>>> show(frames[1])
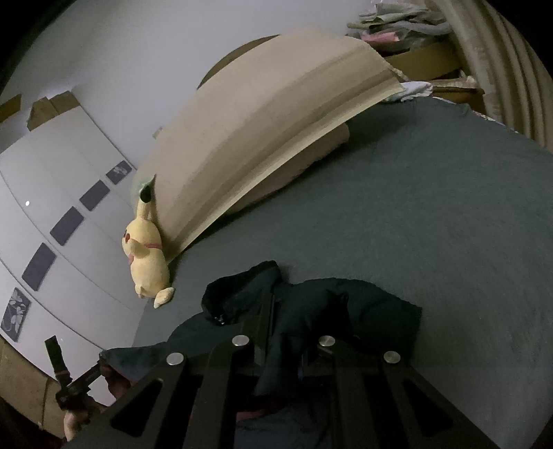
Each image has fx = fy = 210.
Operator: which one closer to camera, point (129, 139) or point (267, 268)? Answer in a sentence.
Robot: That's point (267, 268).
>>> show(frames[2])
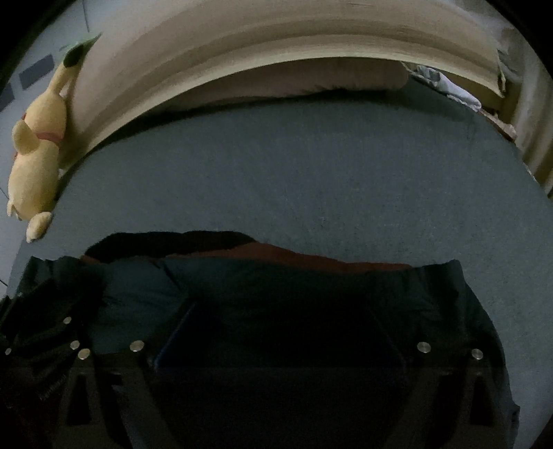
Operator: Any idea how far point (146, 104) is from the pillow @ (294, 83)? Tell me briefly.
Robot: 25.4 cm
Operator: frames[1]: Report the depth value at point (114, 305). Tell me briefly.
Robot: Depth: 111.6 cm.
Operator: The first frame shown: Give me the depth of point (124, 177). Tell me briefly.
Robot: Depth: 151.9 cm.
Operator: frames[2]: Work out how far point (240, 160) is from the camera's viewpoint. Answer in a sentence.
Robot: I'd say 18.9 cm.
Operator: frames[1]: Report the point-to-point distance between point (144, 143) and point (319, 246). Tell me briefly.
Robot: Straight line: 197.1 cm.
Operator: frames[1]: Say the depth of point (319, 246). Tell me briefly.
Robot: 35.5 cm, roughly.
